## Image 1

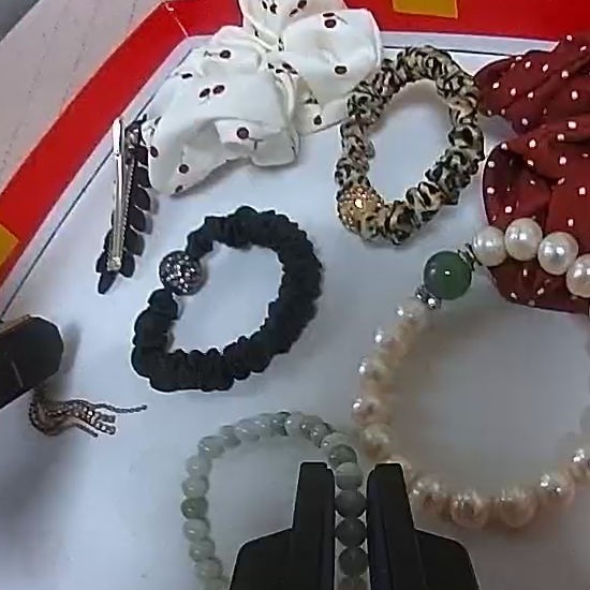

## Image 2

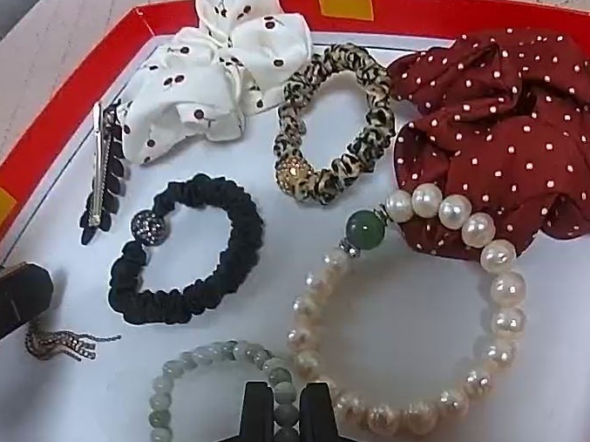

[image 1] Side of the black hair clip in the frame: left.
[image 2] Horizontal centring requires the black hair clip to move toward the right.
